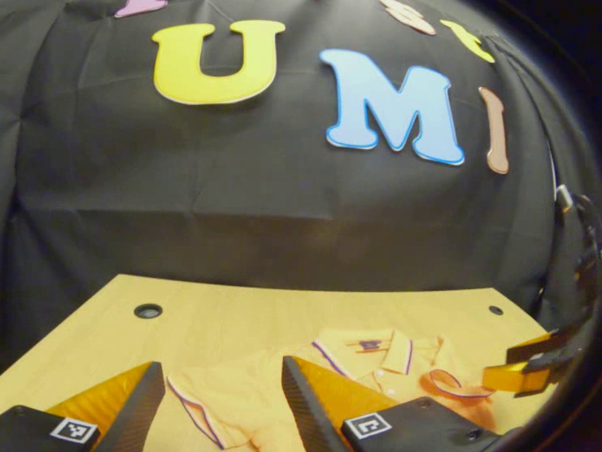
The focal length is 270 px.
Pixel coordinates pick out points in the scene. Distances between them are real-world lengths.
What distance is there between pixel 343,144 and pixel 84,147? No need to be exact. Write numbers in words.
Sixty-five centimetres
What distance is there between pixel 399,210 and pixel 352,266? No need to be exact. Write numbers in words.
Twenty centimetres
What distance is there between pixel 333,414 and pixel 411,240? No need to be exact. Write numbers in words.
Sixty-three centimetres
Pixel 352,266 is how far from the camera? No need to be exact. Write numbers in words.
Sixty-three centimetres
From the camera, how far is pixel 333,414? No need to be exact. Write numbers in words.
Eight centimetres
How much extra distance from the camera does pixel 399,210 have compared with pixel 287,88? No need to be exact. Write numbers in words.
Nine centimetres
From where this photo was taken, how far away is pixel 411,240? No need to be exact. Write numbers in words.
Sixty-five centimetres
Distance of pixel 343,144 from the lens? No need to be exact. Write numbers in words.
Fifty-eight centimetres
